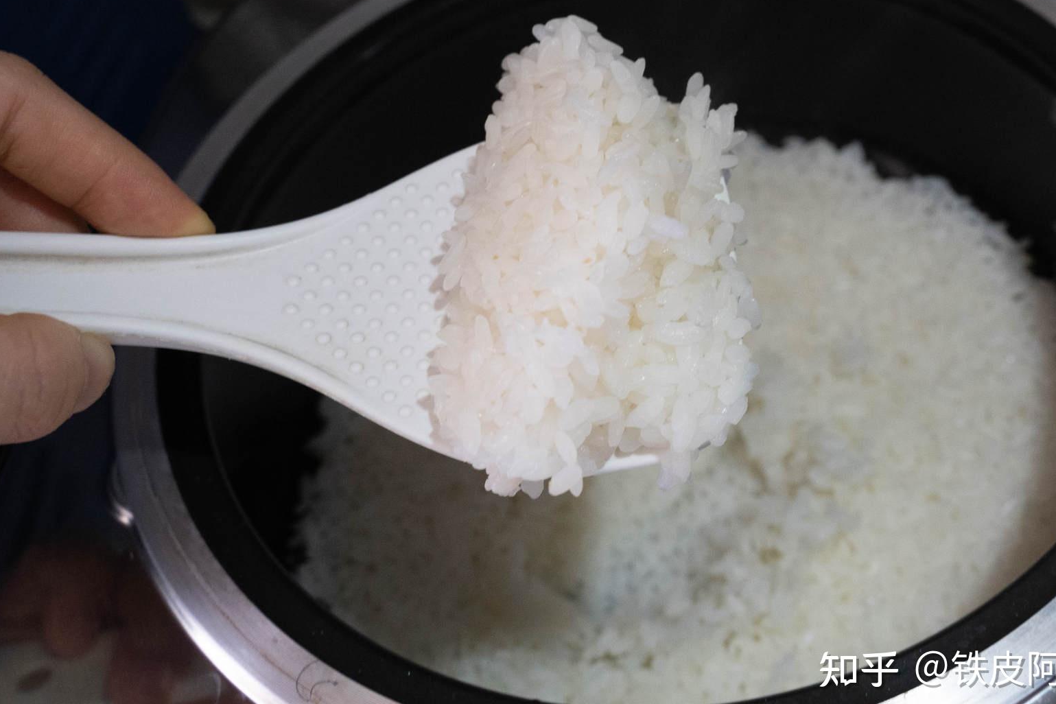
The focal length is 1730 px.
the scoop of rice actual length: 8.7 cm
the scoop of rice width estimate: 5.9 cm
